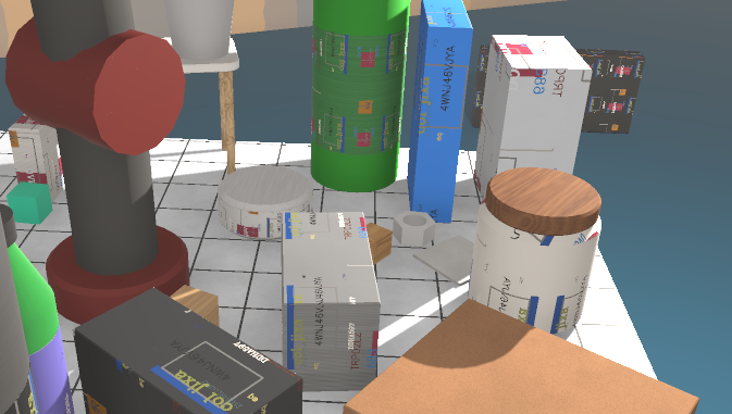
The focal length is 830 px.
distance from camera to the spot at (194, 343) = 47.0 centimeters
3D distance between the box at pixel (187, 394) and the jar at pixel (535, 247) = 26.4 centimeters
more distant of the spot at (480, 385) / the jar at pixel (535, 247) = the jar at pixel (535, 247)
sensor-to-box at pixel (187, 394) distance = 43.2 centimeters
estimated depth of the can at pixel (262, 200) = 71.0 centimeters
